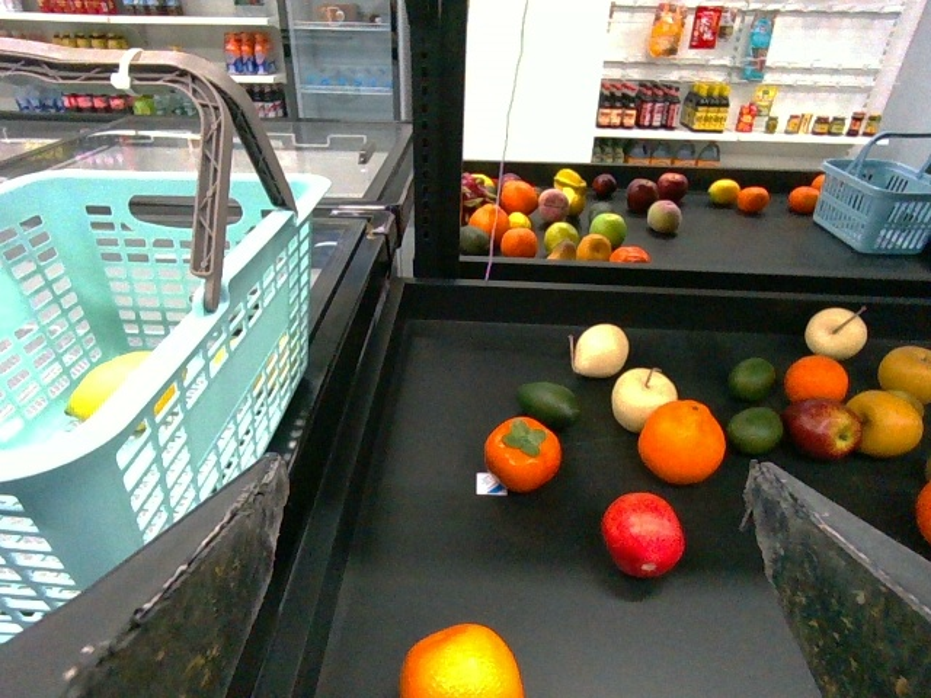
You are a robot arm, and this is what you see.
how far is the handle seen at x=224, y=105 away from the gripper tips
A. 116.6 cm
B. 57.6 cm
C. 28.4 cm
C
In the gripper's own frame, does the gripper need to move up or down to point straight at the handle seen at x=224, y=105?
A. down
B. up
B
